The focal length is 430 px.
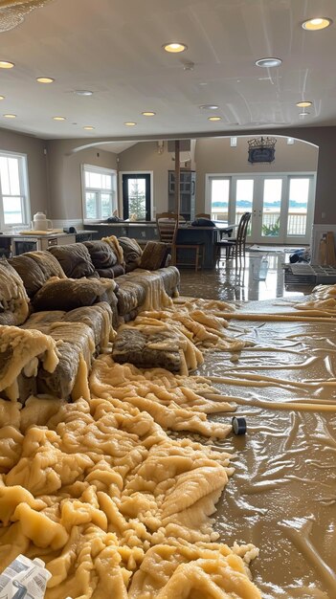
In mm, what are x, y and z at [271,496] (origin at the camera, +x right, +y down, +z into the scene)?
(424, 806, 1779)

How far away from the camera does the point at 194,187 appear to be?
1236 centimetres

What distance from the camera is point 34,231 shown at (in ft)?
22.0

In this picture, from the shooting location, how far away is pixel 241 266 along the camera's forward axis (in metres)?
8.25

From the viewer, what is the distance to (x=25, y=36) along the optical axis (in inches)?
133

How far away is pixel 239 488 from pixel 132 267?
152 inches

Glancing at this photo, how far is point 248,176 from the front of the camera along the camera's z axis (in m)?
12.3

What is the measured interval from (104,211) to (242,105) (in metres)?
6.02

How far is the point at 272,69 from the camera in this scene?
4.13 metres

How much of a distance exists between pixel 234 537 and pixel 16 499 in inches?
31.2

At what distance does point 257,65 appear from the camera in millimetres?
4016

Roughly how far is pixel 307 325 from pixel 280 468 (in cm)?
247

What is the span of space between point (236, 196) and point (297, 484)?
37.4 ft

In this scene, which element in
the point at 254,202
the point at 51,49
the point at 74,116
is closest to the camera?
the point at 51,49

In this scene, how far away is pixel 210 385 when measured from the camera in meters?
2.85

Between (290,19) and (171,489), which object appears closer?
(171,489)

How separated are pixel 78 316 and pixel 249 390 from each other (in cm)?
125

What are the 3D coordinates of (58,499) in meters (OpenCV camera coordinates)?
(-0.42, 0.77, 1.67)

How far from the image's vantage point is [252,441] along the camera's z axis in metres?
2.20

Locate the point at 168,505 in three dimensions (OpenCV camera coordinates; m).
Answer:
(0.00, 0.78, 1.65)

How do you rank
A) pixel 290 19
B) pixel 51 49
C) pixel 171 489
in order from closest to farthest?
1. pixel 171 489
2. pixel 290 19
3. pixel 51 49

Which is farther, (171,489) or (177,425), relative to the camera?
(177,425)

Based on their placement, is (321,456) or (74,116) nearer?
(321,456)
